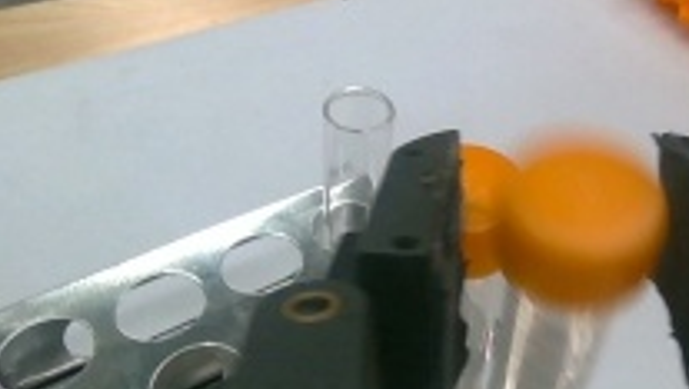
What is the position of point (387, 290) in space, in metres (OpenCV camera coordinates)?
(0.005, 0.010, 0.077)

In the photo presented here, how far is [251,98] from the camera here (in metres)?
0.344

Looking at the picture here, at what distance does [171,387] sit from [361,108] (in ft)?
0.224

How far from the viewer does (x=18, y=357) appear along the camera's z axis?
0.162 m

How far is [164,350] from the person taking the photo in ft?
0.523

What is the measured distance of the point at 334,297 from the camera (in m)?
0.076

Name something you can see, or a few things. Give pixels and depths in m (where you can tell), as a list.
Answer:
- metal rack [114,310]: 0.169 m
- uncapped clear tube [354,141]
- orange-capped clear tube [580,221]

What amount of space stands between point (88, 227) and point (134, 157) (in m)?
0.040

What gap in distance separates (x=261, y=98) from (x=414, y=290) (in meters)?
0.276

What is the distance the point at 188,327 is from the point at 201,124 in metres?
0.180

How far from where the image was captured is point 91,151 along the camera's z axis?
1.051 feet

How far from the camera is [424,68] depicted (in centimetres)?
36.0

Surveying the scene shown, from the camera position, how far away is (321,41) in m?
0.379

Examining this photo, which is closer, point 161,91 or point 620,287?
point 620,287

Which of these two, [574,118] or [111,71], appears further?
[111,71]

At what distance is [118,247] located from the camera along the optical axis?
28.0cm

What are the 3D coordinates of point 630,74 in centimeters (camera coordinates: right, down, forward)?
(14.7, -6.2, 35.3)

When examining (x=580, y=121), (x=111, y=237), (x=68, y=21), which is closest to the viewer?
(x=111, y=237)
